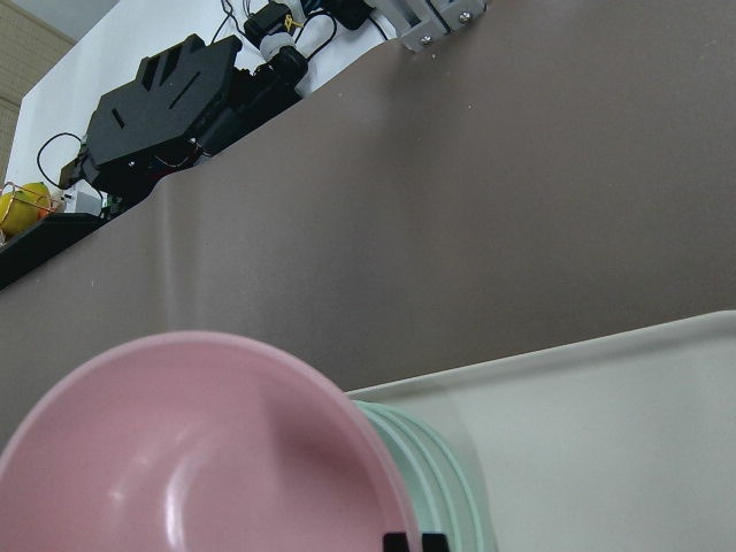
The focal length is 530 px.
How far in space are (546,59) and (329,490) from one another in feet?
0.999

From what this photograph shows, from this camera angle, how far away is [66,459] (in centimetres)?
19.0

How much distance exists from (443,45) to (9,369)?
69.6 cm

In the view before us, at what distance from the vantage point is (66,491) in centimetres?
18.9

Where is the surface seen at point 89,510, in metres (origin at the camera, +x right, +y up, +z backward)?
(-0.102, -0.086, -0.192)

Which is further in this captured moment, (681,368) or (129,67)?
(129,67)

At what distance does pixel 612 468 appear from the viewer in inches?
10.49

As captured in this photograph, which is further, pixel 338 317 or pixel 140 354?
pixel 338 317

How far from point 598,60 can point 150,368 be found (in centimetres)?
31.2

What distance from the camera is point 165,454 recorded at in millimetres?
203

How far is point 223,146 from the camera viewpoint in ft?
1.841

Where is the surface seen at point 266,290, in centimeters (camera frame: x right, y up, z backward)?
(-8.8, -1.4, -45.6)

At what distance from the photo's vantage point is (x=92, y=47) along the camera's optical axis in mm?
1199

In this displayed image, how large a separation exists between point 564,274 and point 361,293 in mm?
146

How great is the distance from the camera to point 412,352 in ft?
1.163

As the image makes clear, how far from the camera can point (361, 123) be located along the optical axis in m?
0.440

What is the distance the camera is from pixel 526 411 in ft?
0.979

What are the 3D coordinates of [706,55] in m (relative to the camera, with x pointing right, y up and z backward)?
(0.188, 0.122, -0.295)

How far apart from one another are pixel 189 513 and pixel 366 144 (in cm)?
30.9

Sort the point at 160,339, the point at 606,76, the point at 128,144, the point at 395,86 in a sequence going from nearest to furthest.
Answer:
the point at 160,339, the point at 606,76, the point at 395,86, the point at 128,144

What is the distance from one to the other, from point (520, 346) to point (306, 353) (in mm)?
169

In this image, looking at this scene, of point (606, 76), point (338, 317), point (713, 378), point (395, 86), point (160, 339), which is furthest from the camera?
point (395, 86)

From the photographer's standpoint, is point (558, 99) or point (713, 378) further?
point (558, 99)
